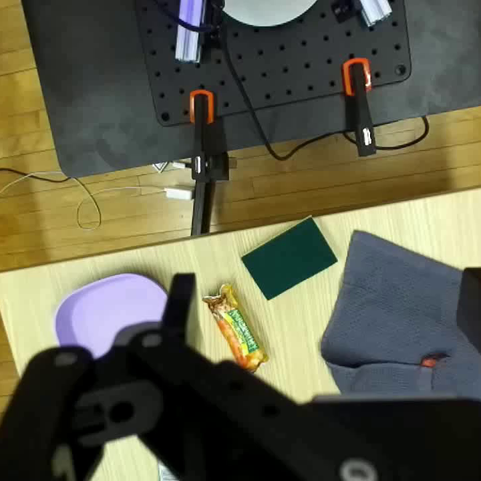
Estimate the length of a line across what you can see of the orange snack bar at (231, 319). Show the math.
Actual span ≈ 12.1 cm
Edge pixels: (217, 291), (257, 368)
Span in pixels = √((257 − 217)² + (368 − 291)²) = 87 px
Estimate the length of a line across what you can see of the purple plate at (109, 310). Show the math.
Actual span ≈ 17.6 cm
Edge pixels: (56, 340), (160, 284)
Span in pixels = √((160 − 56)² + (340 − 284)²) = 118 px
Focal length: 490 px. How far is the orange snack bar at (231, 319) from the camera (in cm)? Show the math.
Distance from the camera = focal length × actual span ÷ span in pixels = 490 × 12.1 ÷ 87 = 68.1 cm
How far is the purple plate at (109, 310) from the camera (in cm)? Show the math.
Distance from the camera = focal length × actual span ÷ span in pixels = 490 × 17.6 ÷ 118 = 73.1 cm
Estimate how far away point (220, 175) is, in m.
0.680
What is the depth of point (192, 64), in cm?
59.9
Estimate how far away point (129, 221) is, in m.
1.438
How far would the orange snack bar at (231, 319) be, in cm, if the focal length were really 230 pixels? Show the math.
Distance from the camera = focal length × actual span ÷ span in pixels = 230 × 12.1 ÷ 87 = 32.0 cm
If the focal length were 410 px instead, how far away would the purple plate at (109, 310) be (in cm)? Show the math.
Distance from the camera = focal length × actual span ÷ span in pixels = 410 × 17.6 ÷ 118 = 61.2 cm
